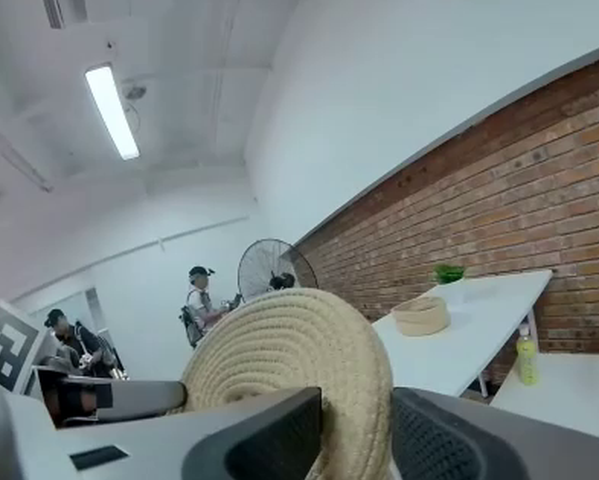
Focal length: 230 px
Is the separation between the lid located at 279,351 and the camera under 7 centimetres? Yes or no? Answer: No
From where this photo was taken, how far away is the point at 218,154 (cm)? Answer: 347.3 centimetres
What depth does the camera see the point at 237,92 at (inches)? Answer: 95.0 inches
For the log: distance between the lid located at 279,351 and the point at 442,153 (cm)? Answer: 119.8 centimetres
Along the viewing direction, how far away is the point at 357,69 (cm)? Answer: 118.2 centimetres
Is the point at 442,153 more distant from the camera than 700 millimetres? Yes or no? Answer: Yes
